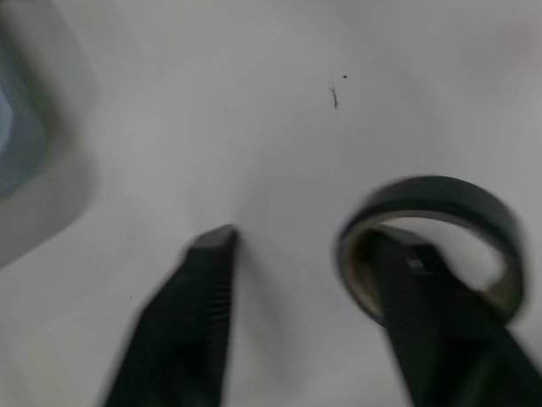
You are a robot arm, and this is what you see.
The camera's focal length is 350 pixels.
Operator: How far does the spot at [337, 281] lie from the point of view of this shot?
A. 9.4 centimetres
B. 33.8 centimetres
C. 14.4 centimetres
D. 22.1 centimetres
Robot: A
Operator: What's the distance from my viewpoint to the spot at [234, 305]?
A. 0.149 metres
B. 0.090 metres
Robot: B
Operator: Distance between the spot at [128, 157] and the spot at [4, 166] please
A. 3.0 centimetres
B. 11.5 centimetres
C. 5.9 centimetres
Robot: A
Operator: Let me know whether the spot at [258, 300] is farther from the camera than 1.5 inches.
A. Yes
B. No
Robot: A
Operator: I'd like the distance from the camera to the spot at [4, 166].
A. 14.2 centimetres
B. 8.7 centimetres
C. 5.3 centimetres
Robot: B
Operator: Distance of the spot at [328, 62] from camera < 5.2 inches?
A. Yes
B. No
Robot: A
